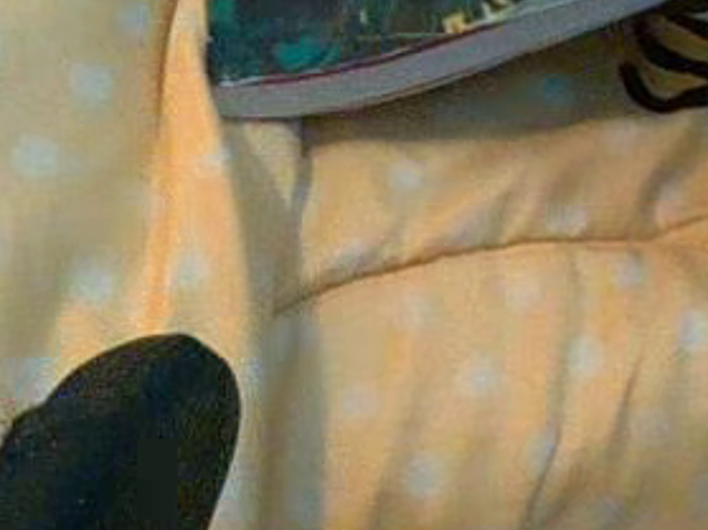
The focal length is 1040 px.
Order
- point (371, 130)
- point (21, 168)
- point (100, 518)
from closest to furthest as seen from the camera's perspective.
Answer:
point (100, 518) → point (21, 168) → point (371, 130)

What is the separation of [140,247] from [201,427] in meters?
0.148

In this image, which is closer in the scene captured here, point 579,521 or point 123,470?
point 123,470

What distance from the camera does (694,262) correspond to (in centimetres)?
26.2

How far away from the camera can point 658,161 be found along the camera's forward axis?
0.274 m

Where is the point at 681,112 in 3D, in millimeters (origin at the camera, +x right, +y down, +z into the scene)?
(90, -42, 280)

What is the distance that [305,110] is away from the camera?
26.3cm

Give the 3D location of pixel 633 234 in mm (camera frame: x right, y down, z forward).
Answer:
(74, -8, 268)

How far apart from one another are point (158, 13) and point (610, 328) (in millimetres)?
137

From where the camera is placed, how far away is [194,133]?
25.3 centimetres

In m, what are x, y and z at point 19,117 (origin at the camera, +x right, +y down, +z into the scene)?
(-0.073, -0.032, 0.240)

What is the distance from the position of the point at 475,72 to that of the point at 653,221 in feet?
0.200

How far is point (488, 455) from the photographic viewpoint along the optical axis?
248 millimetres

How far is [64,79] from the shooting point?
0.248m

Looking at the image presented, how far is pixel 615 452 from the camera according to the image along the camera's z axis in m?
0.250

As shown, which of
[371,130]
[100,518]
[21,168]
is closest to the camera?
[100,518]

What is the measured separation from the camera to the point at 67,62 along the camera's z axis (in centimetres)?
25.0

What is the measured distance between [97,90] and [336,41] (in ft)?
0.193

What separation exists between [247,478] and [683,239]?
0.128 meters

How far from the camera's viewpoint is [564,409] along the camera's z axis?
250mm

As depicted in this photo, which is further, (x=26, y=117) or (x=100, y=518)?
(x=26, y=117)

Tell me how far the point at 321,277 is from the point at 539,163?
67 millimetres

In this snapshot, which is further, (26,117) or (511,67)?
(511,67)
